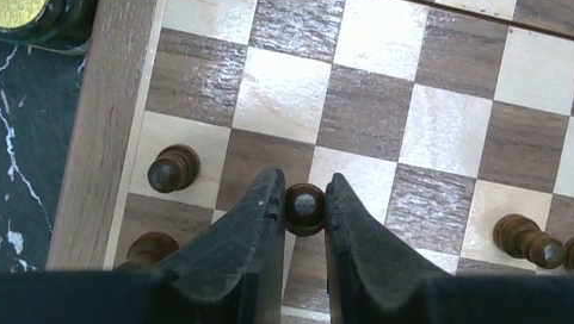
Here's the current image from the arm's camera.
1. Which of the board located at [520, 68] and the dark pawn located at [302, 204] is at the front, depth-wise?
The dark pawn.
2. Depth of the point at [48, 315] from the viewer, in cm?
3 centimetres.
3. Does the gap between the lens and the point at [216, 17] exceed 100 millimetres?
Yes.
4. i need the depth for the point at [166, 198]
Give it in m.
0.19 metres.
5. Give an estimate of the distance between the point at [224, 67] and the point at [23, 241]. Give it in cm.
11 centimetres.
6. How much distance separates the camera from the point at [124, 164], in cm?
18 centimetres.
